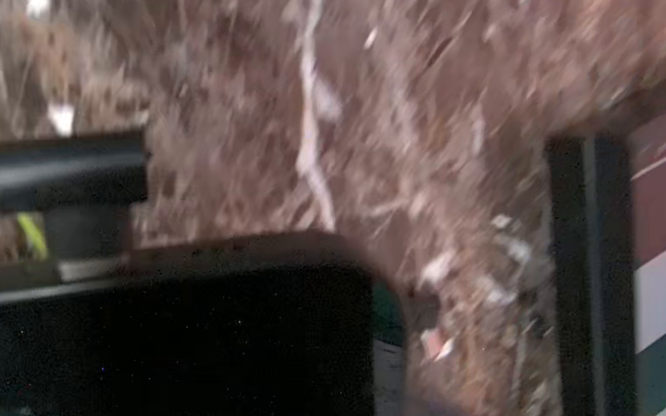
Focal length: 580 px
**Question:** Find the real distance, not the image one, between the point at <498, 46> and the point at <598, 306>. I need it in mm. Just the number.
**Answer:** 101

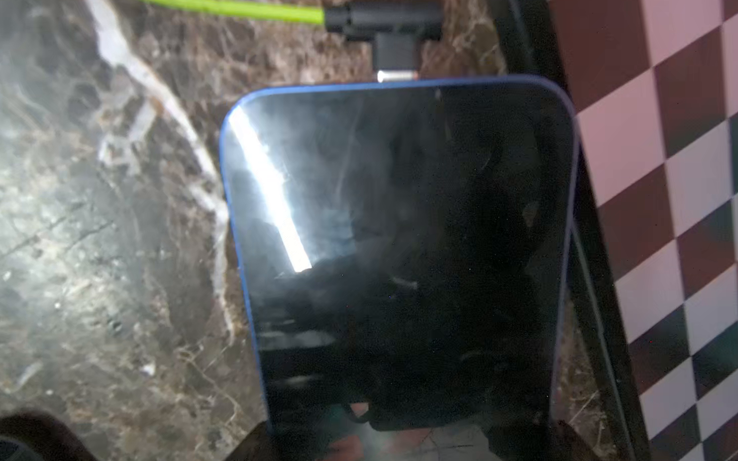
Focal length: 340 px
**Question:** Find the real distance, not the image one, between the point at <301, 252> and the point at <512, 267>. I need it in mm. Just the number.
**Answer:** 45

